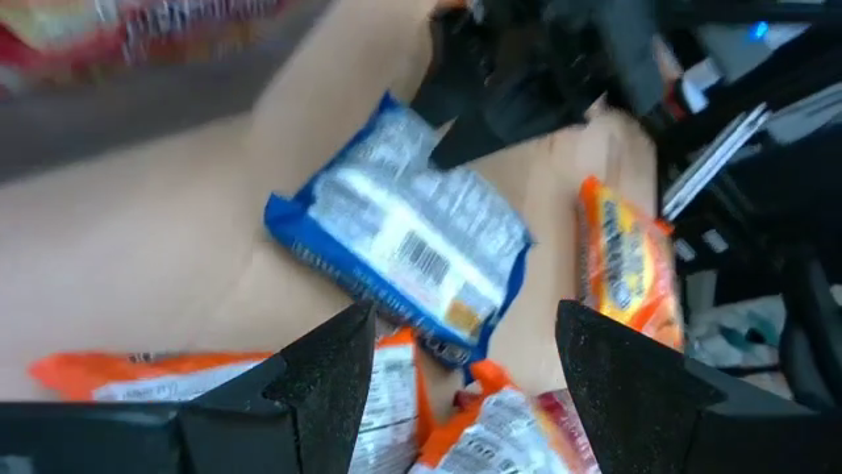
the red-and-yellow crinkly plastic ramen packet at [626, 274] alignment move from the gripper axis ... 0.145 m to the right / 0.081 m down
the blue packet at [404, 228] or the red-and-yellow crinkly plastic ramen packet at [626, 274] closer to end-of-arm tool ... the blue packet
